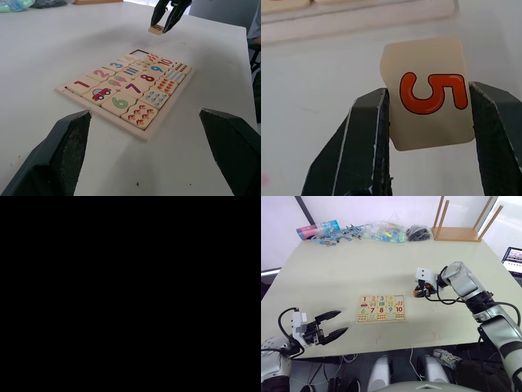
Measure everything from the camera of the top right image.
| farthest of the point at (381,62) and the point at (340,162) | the point at (381,62) |
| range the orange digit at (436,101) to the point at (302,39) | 3 inches |
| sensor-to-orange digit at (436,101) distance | 4 inches |
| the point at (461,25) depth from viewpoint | 6 inches |
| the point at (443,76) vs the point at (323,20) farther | the point at (323,20) |
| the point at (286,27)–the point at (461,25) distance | 3 inches |
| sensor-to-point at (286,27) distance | 6 inches |
